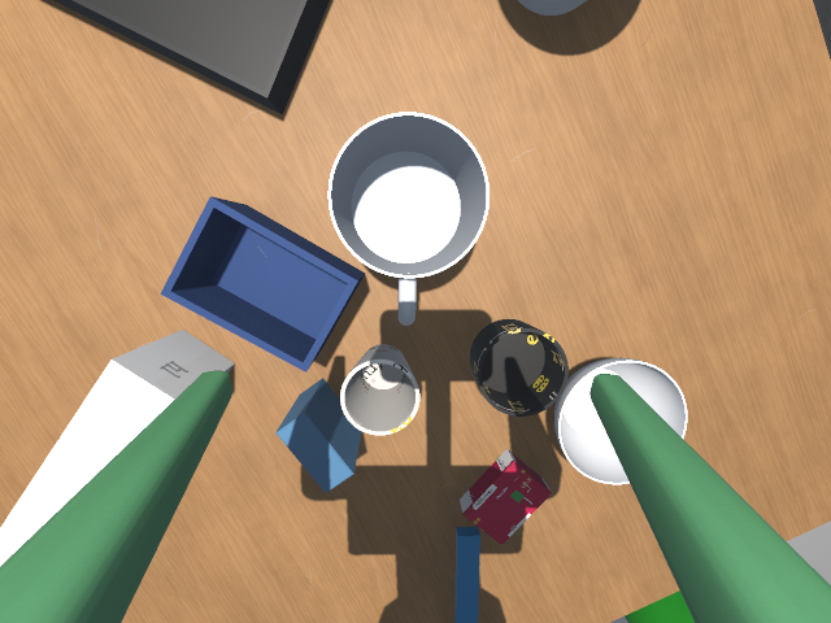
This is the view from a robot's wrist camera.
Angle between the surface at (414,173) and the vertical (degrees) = 90
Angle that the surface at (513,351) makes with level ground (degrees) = 0
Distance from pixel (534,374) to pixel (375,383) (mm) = 114
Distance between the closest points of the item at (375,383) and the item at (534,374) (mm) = 40
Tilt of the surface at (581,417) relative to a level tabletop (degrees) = 0
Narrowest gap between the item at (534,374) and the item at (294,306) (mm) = 89
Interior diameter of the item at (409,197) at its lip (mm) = 78
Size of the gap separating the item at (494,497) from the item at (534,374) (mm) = 43
